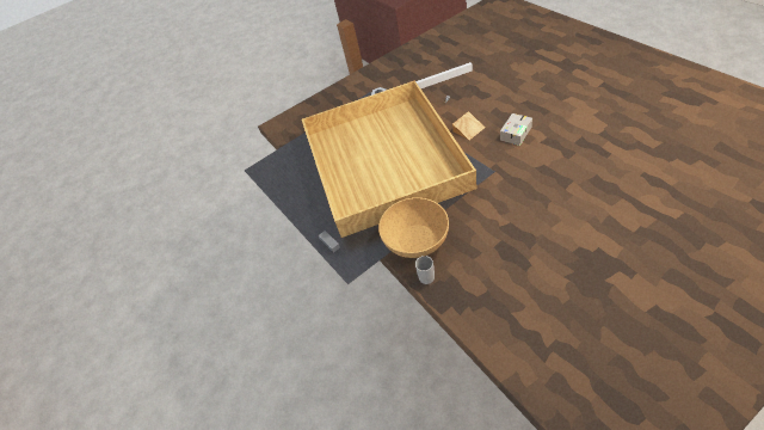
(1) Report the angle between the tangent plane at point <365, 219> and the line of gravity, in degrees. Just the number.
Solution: 0
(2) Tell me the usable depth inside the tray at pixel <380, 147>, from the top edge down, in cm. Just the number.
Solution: 5
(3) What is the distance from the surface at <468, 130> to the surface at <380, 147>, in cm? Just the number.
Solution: 21
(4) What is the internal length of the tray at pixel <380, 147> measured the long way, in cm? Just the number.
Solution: 35
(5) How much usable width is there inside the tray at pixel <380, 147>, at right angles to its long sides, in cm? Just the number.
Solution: 30
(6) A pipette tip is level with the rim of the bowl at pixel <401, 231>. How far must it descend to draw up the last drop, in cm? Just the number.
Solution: 5
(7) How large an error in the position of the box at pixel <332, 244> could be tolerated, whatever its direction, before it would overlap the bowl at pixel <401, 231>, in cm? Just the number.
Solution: 10
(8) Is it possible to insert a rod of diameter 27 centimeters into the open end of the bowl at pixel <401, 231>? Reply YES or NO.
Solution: NO.
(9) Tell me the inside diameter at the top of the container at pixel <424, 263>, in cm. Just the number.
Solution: 3
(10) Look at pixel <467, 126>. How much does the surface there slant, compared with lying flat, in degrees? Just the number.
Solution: 25
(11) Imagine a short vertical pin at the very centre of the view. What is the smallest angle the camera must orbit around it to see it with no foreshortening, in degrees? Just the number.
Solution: 49
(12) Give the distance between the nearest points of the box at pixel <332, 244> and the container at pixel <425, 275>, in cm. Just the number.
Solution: 18
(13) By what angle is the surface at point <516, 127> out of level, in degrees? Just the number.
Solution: 1
